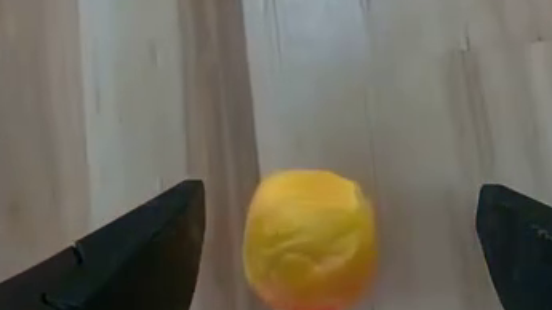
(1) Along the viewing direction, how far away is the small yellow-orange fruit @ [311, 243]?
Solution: 4.1 inches
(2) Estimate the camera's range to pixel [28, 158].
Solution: 5.4 inches
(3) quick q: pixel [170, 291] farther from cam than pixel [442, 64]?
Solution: no
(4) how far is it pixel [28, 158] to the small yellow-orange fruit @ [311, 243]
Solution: 3.2 inches
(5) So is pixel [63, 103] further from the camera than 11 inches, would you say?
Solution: no
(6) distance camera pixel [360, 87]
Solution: 5.1 inches
